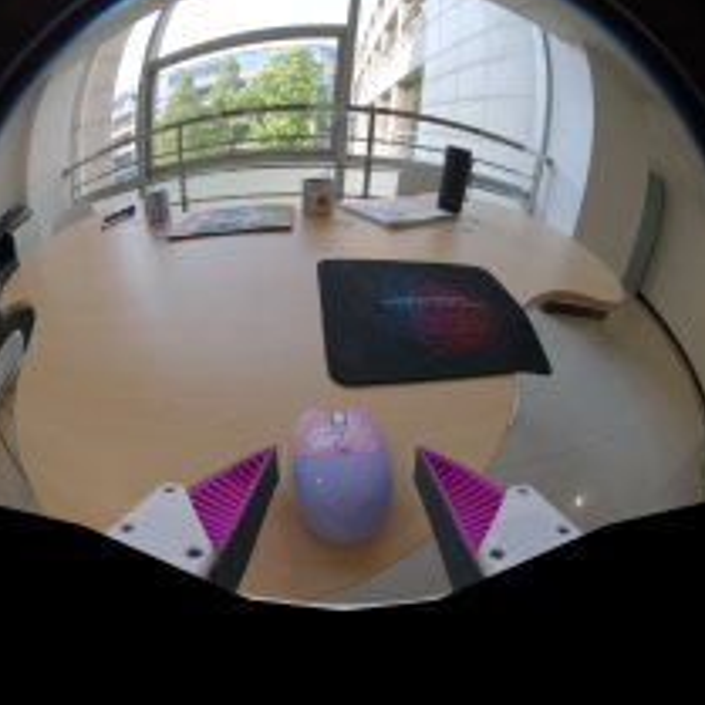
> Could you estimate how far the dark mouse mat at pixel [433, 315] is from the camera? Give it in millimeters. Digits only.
351
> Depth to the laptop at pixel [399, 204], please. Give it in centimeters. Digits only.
73.4
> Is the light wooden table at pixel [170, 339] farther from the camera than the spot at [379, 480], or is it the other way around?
light wooden table at pixel [170, 339]
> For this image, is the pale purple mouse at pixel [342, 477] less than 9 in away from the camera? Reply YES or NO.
YES
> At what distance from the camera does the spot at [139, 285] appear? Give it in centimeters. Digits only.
36.6
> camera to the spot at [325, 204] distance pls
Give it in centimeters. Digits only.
58.8
